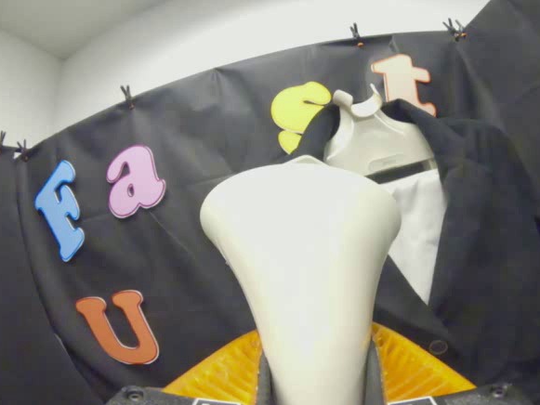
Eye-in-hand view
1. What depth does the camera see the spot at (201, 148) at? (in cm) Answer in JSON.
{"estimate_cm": 82.3}
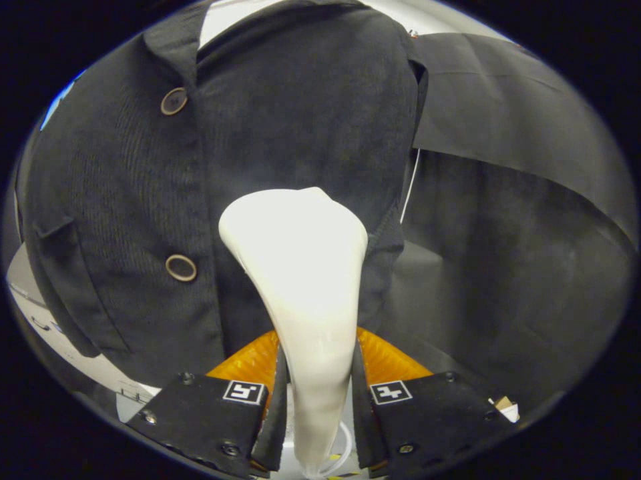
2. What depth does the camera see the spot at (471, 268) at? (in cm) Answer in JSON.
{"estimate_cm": 53.1}
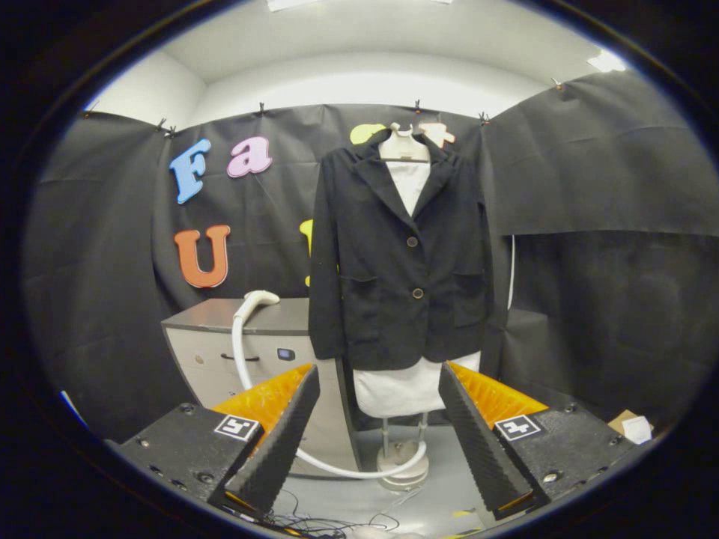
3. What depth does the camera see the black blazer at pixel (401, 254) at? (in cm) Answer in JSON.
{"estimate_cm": 51.5}
